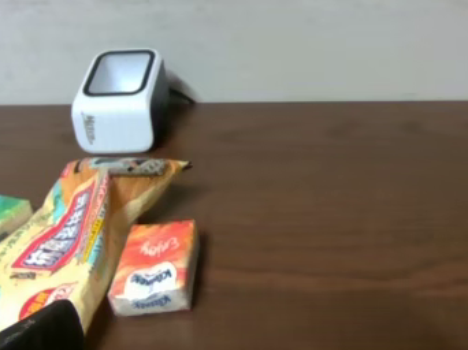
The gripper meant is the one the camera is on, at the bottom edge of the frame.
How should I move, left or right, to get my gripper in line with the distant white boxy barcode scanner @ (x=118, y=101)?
Left
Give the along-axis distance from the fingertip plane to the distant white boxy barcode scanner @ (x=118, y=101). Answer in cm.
About 39.2 centimetres
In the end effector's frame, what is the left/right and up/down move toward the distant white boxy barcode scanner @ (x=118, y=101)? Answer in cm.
Left 19.6 centimetres / down 5.7 centimetres
